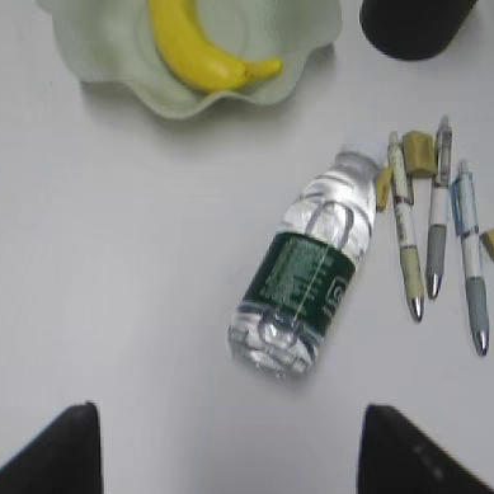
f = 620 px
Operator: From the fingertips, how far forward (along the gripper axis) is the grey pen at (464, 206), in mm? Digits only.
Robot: 343
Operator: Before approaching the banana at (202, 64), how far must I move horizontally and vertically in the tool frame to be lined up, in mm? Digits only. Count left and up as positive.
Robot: (14, 61)
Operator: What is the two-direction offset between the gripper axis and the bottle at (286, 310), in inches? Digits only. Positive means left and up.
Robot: (-1.5, -3.0)
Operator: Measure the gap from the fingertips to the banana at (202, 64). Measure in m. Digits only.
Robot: 0.373
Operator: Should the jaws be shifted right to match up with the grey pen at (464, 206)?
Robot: yes
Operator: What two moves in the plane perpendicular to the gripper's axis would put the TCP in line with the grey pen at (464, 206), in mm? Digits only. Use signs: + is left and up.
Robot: (-174, -36)
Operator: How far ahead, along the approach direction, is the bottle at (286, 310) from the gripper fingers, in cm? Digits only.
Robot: 24.6
